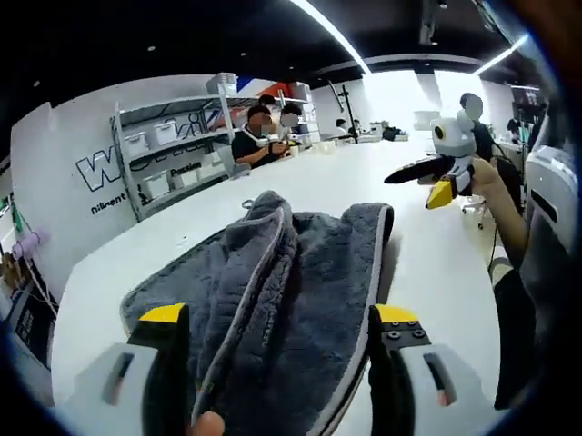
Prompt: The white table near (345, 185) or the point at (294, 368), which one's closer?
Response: The point at (294, 368) is nearer.

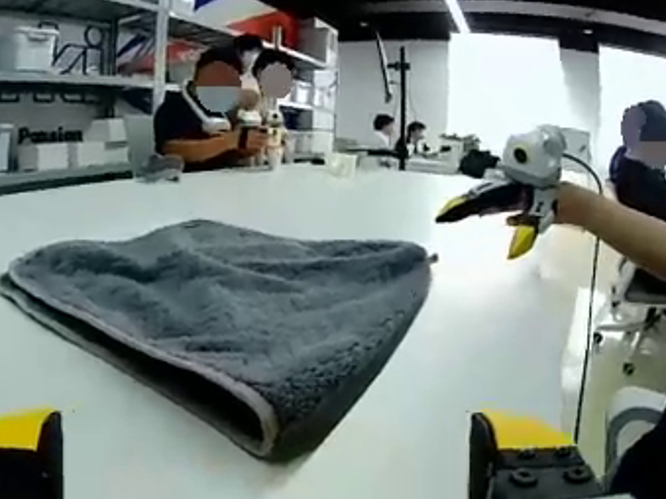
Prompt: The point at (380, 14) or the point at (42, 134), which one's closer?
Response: The point at (42, 134) is nearer.

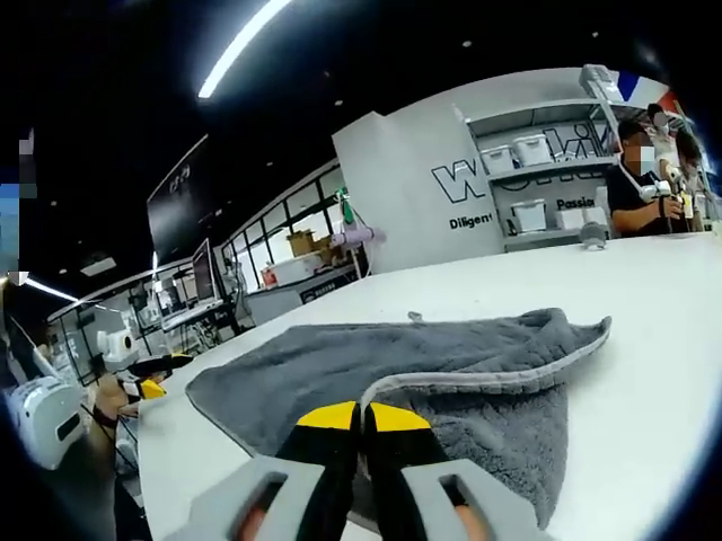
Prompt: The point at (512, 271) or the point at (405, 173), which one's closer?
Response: The point at (512, 271) is nearer.

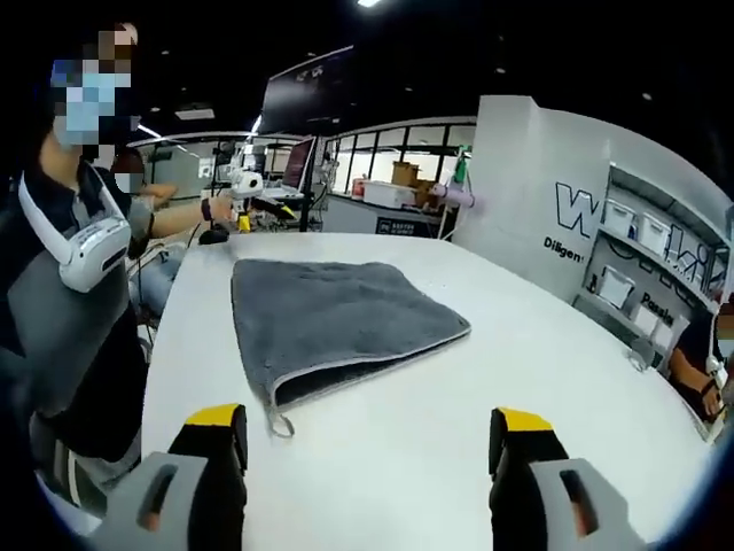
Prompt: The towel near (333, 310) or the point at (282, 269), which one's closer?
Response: The towel near (333, 310) is nearer.

